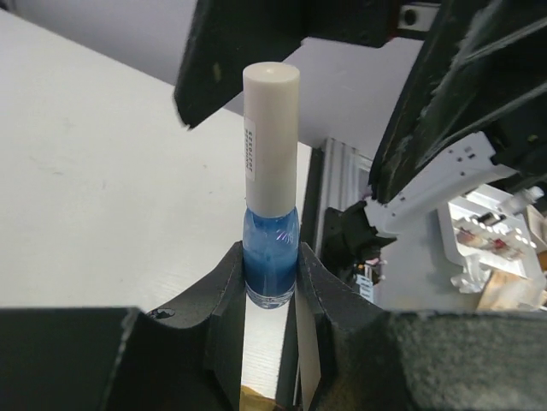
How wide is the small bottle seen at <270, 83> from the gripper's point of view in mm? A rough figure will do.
15
